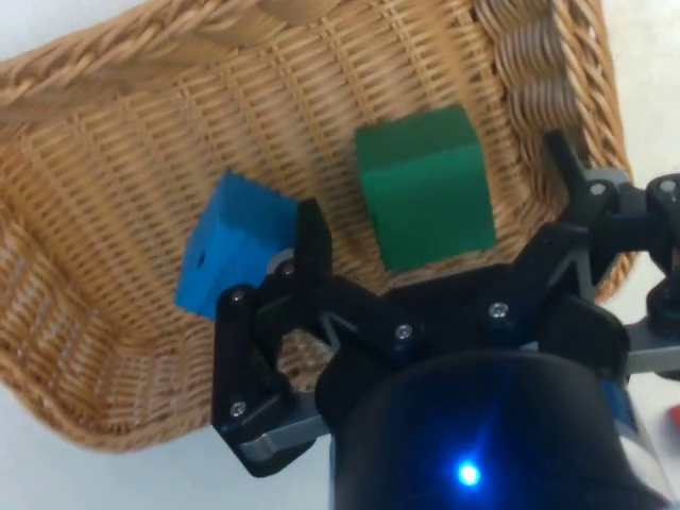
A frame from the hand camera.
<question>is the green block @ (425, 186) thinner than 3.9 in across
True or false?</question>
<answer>True</answer>
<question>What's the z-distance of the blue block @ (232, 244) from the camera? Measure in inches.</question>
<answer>10.7 in</answer>
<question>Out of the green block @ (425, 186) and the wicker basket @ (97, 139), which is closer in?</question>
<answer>The green block</answer>
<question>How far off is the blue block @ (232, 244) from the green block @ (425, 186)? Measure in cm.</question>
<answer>8.4 cm</answer>
